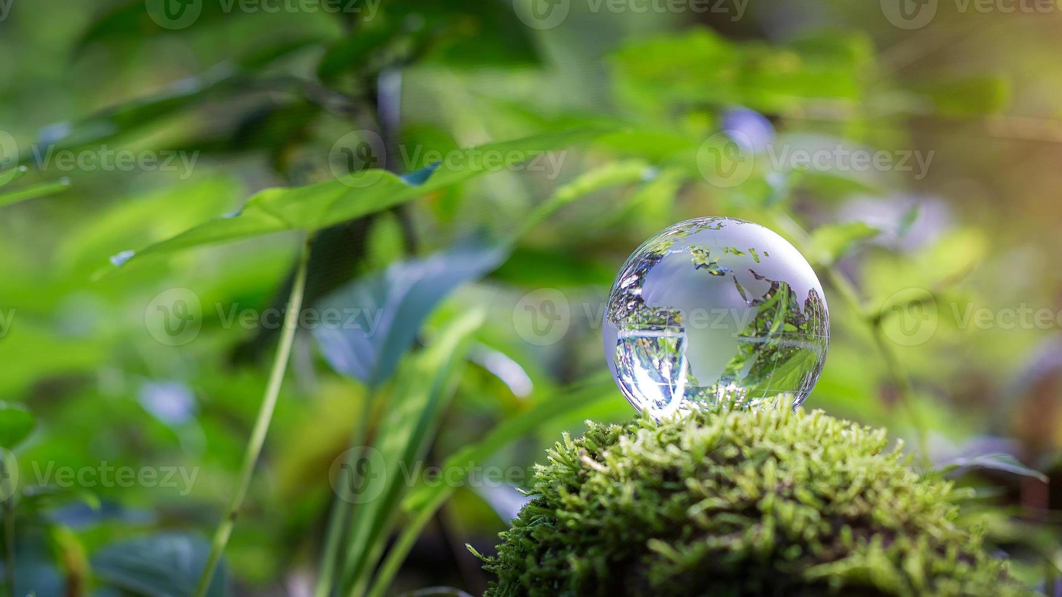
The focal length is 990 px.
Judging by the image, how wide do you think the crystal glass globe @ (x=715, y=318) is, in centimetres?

It measures about 5.7 centimetres.

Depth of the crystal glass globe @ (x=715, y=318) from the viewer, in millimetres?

That's 245 millimetres.

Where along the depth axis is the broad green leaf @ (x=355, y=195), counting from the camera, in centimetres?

The camera is 30.3 centimetres from the broad green leaf @ (x=355, y=195).

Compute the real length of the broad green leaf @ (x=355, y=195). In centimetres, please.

Around 15.5 centimetres, longest side.

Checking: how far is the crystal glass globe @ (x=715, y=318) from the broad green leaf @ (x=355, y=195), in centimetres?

Straight line: 11.5 centimetres.

